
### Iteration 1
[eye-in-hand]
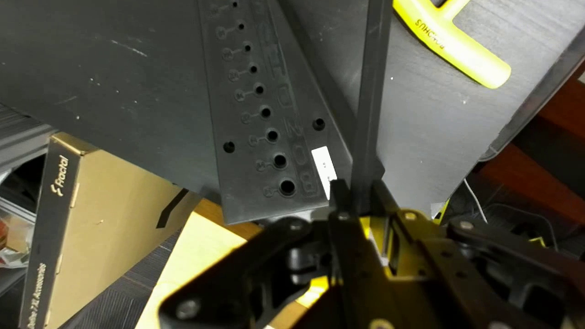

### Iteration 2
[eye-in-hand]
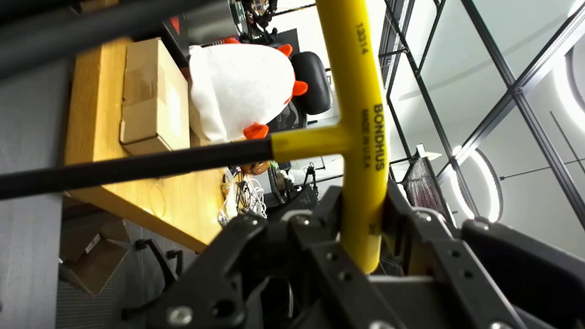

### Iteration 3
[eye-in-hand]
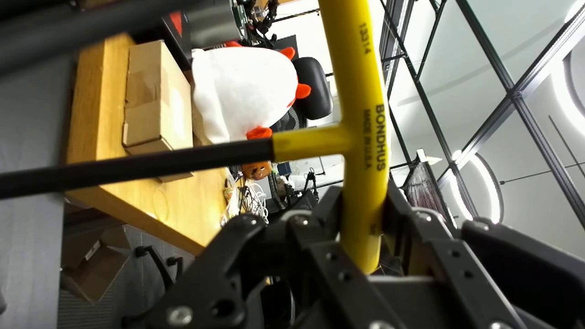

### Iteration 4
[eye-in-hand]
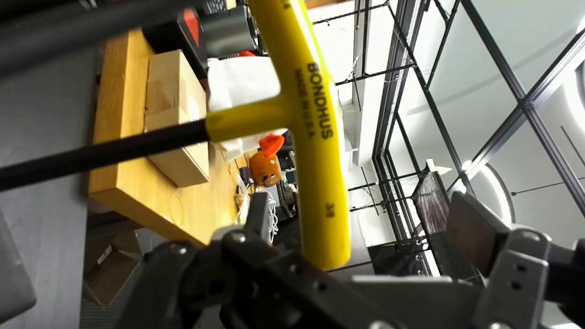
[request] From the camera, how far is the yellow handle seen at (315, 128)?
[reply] 13.2 cm
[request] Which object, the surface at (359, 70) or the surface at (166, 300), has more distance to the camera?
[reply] the surface at (359, 70)
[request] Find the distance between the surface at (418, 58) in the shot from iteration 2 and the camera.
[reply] 511.2 cm
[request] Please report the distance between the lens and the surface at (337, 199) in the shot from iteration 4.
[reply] 13.9 cm
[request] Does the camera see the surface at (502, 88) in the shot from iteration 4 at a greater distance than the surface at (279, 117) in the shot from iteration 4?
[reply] yes
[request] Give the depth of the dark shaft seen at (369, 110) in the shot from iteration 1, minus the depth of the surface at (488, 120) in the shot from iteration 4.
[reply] -420.1 cm
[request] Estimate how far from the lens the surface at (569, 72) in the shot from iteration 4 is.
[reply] 327.8 cm
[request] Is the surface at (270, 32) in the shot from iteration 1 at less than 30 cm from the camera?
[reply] yes
